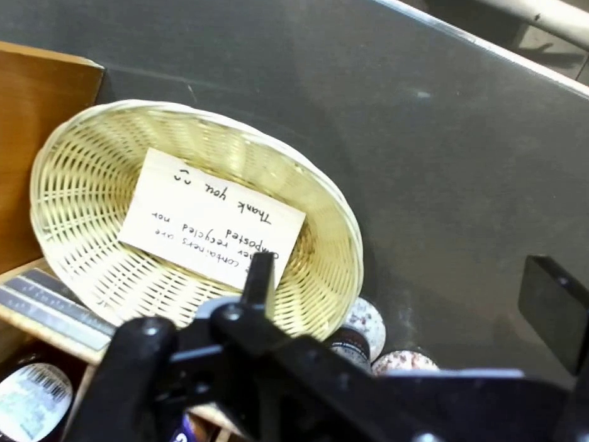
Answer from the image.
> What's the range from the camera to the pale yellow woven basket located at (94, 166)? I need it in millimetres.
Around 344 mm.
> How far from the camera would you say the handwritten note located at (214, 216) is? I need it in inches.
13.7 in or so.
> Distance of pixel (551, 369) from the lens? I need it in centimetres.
Roughly 34.1 cm from the viewpoint.
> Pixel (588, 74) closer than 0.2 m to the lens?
No
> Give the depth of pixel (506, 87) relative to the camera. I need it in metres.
Pixel (506, 87) sits about 0.310 m away.
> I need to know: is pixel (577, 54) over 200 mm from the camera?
Yes
